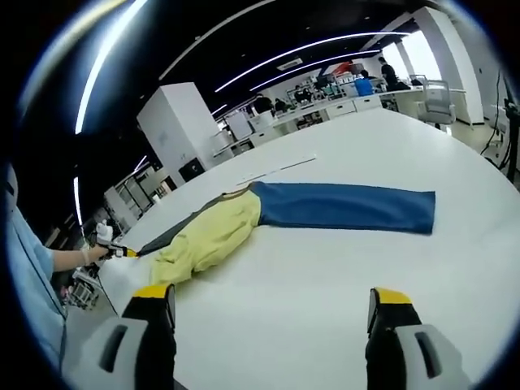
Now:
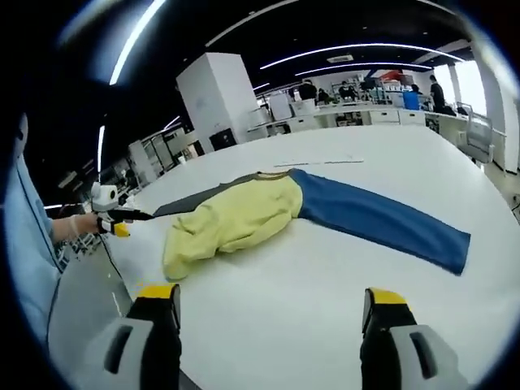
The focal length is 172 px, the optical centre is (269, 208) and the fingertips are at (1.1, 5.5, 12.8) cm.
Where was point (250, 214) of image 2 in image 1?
[217, 233]
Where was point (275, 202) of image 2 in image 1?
[238, 217]
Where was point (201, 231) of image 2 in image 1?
[178, 257]
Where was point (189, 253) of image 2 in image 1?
[170, 278]
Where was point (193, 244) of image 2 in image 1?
[173, 270]
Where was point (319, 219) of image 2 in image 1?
[278, 222]
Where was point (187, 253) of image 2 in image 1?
[168, 277]
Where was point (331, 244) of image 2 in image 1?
[294, 241]
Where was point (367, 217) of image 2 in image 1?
[324, 207]
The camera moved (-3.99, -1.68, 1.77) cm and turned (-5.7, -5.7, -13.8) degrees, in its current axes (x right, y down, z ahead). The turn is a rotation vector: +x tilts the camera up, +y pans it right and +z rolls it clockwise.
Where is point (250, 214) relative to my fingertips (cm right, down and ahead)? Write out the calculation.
In image 1: (217, 233)
Lens distortion: too large to triangulate
Estimated depth: about 32.9 cm
Right of the camera: about -3.6 cm
Down from the camera: about 1.0 cm
From the fingertips = (right, down, depth) - fingertips = (-3.6, 1.0, 32.9) - (1.1, 5.5, 12.8) = (-4.7, -4.5, 20.1) cm
Between the fingers? no
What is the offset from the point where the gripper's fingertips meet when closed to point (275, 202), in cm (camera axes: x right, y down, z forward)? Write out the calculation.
In image 1: (238, 217)
Lens distortion: small
Without the rotation = (238, 217) rotated by (5.7, 5.7, 13.8) degrees = (256, 194)
Disparity in x = 256 - 275 = -19 px
Pixels from centre = 256 - 269 = -13 px
Depth = (focal length * move right - pixels from centre * move ahead) / disparity = (172 * (-3.99) - (-13) * 1.77) / (-19) = (-686.28 - (-23.01)) / (-19) = -663.27 / (-19) = 34.9 cm
Right of the camera = (x - centre x) * depth / focal length = (275 - 269) * 34.9 / 172 = 1.2 cm
Down from the camera = (y - centre y) * depth / focal length = (202 - 208) * 34.9 / 172 = -1.2 cm
From the fingertips = (right, down, depth) - fingertips = (1.2, -1.2, 34.9) - (1.1, 5.5, 12.8) = (0.1, -6.7, 22.1) cm
Between the fingers? no
